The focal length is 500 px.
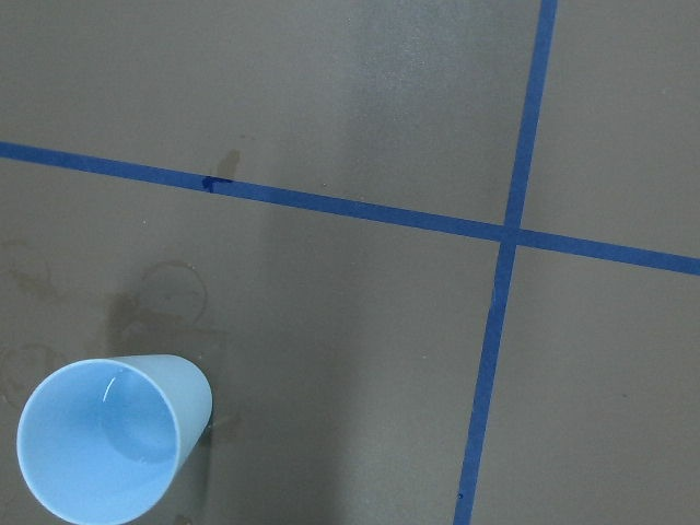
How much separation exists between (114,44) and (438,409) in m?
0.305

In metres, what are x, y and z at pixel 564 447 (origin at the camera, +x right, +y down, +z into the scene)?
(0.130, 0.113, 0.304)

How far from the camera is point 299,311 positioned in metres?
0.311

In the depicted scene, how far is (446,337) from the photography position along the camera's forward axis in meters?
0.308

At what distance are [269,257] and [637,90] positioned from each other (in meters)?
0.247

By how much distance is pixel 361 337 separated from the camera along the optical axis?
31.0 centimetres

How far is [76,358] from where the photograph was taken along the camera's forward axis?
31.6 centimetres

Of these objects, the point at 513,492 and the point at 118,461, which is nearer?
the point at 118,461

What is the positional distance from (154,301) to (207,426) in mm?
84

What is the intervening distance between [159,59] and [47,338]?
189 mm

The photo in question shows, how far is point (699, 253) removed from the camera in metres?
0.304

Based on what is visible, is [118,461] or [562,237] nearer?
[118,461]

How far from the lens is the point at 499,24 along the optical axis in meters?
0.311

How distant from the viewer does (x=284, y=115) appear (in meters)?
0.314

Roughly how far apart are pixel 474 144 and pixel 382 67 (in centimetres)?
7.4

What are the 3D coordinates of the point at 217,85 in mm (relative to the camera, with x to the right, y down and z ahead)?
(-83, -109, 316)

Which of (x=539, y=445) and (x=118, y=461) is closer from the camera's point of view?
(x=118, y=461)

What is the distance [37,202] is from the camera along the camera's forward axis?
0.318 meters

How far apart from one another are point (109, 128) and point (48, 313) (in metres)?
0.122

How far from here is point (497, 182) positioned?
309mm

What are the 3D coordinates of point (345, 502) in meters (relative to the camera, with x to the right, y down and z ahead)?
(-0.003, 0.148, 0.308)
